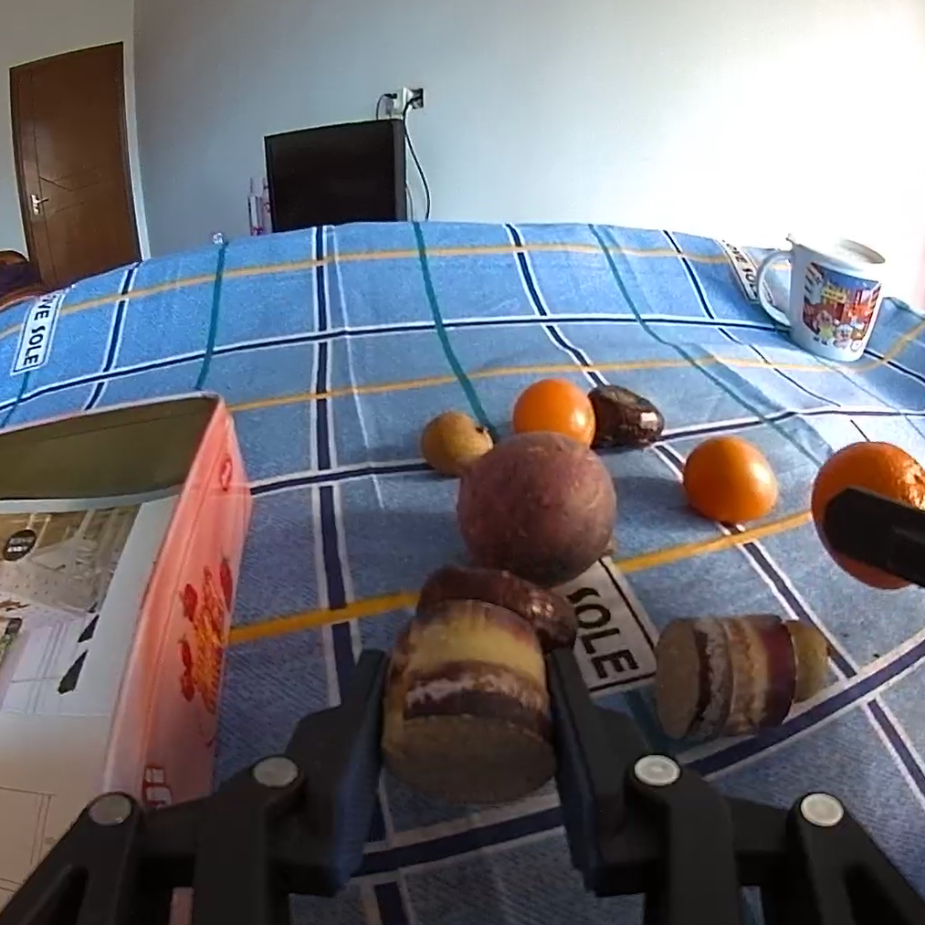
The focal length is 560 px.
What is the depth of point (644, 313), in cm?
39.9
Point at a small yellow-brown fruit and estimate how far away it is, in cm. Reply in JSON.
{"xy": [453, 438], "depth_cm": 22.0}
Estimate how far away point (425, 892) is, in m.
0.104
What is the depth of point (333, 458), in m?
0.238
